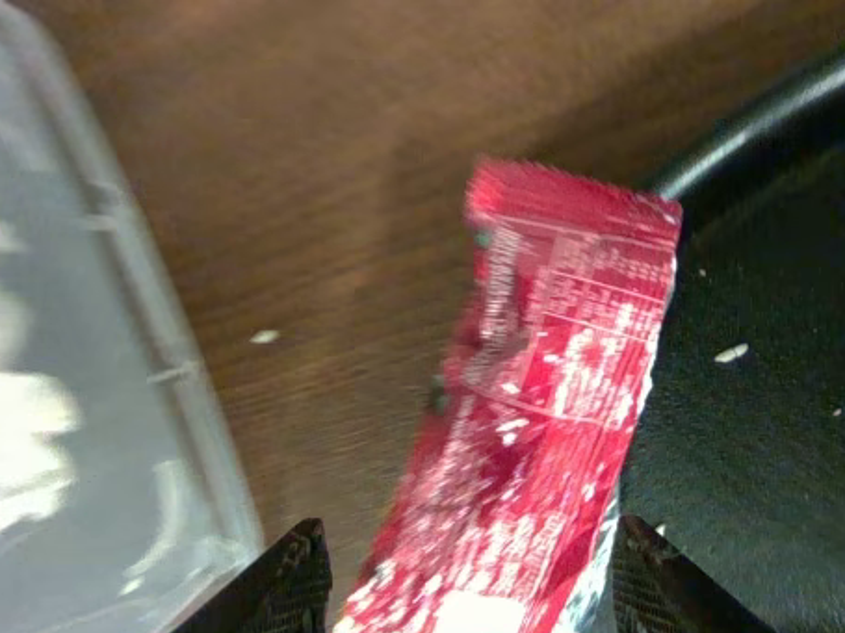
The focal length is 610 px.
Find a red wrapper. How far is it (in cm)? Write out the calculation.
Pixel: (483, 541)
Endpoints: (437, 414), (618, 469)
Size in the image = sqrt((618 - 437)**2 + (469 - 414)**2) = 189 px
Physical size ~ 3.8 cm
Depth = focal length * physical size / size in the image = 610 * 3.8 / 189 = 12.3 cm
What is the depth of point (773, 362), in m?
0.14
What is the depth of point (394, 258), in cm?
15.8
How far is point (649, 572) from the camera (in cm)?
7.5
